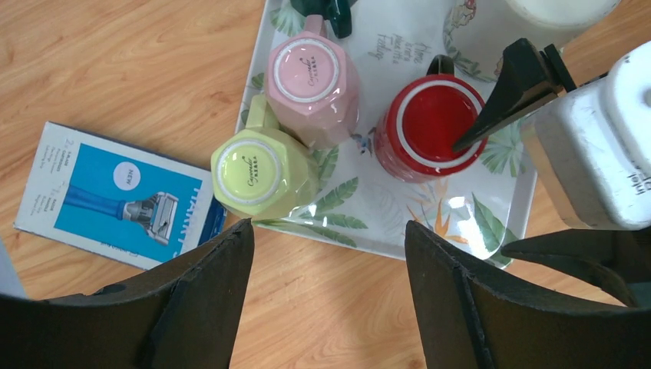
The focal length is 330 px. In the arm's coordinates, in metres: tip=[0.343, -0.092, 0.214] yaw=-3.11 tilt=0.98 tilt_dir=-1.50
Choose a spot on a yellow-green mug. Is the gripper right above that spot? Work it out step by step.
Yellow-green mug: pixel (263, 165)
Spot straight below the gripper: (340, 220)
Gap right in the picture ≈ -0.053 m
Gap up in the picture ≈ 0.041 m
Picture right, in the arm's axes = (cos(yaw), sin(yaw)) = (cos(-3.11), sin(-3.11)) = (-1.000, -0.032)
Picture up, in the arm's axes = (-sin(yaw), cos(yaw)) = (0.032, -1.000)
Move = gap right · picture right + gap up · picture up = -0.053 · (-1.000, -0.032) + 0.041 · (0.032, -1.000) = (0.054, -0.039) m
Goal = tip + move = (0.343, -0.092) + (0.054, -0.039) = (0.397, -0.131) m
Distance to move = √(0.054² + (-0.039)²) = 0.067 m
Lined up (within 0.02 m)? 0.067 ≥ 0.02, so no
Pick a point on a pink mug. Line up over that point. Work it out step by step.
Pink mug: pixel (310, 76)
Spot straight below the gripper: (340, 220)
Gap right in the picture ≈ -0.019 m
Gap up in the picture ≈ 0.106 m
Picture right, in the arm's axes = (cos(yaw), sin(yaw)) = (cos(-3.11), sin(-3.11)) = (-1.000, -0.032)
Picture up, in the arm's axes = (-sin(yaw), cos(yaw)) = (0.032, -1.000)
Move = gap right · picture right + gap up · picture up = -0.019 · (-1.000, -0.032) + 0.106 · (0.032, -1.000) = (0.022, -0.105) m
Goal = tip + move = (0.343, -0.092) + (0.022, -0.105) = (0.365, -0.197) m
Distance to move = √(0.022² + (-0.105)²) = 0.107 m
Already lined up (within 0.02 m)? 0.107 ≥ 0.02, so no
